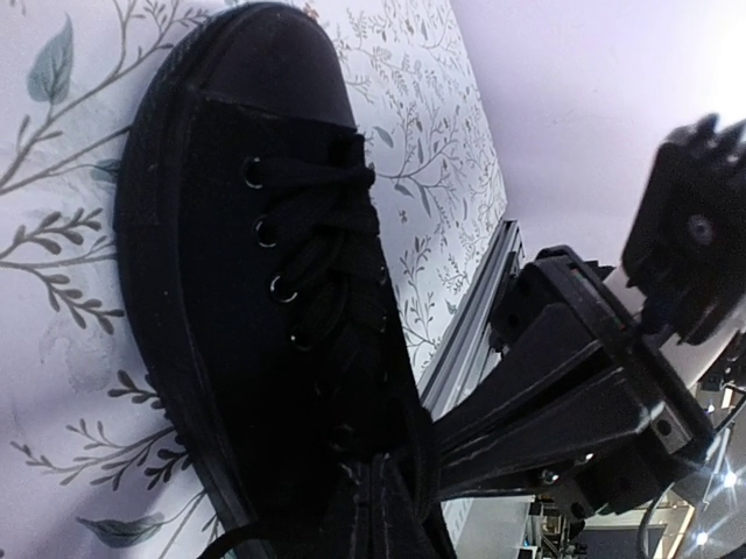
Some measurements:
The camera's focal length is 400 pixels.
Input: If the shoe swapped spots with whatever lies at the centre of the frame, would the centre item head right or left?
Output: Left
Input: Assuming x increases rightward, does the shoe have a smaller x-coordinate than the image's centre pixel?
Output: Yes
